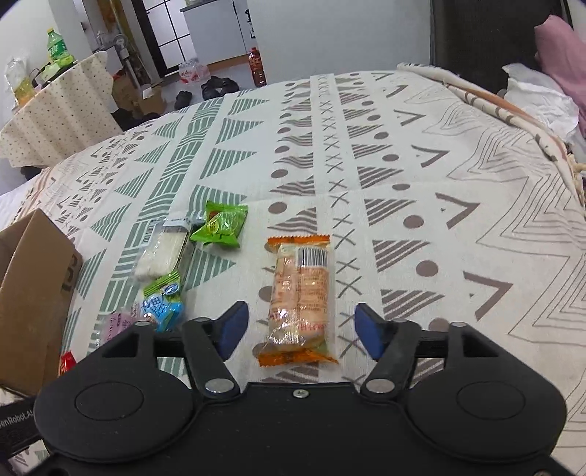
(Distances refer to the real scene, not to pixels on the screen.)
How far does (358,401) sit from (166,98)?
2.488 metres

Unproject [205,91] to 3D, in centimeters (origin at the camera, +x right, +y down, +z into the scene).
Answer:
(-64.4, -101.0, 157.6)

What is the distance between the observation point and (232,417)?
4.6 cm

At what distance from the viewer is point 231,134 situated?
1.205 ft

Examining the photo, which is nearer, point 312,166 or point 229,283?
point 229,283

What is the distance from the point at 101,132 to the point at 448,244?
3.435 feet

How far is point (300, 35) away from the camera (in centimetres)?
108.7

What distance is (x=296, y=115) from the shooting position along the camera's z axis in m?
0.359

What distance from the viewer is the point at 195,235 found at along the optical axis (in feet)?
0.734

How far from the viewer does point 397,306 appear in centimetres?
17.5

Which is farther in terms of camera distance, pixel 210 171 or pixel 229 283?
pixel 210 171

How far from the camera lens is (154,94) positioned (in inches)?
63.18

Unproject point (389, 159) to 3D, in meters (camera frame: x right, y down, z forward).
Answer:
(0.092, -0.084, 0.265)

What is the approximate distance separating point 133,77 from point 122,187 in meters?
2.863

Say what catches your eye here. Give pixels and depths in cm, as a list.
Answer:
- orange packet [300, 293]: 13.8 cm

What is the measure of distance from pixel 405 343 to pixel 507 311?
136 millimetres

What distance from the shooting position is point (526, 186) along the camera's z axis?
7.06 inches

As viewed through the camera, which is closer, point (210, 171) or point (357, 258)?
point (357, 258)
